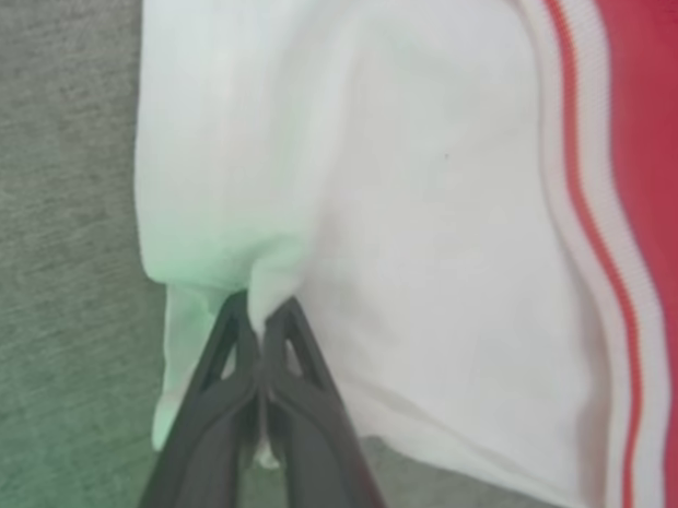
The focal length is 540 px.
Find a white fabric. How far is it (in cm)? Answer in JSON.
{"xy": [340, 163], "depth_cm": 10.7}
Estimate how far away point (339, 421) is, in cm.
7.2
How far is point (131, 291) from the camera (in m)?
0.102
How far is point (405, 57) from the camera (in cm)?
11.1
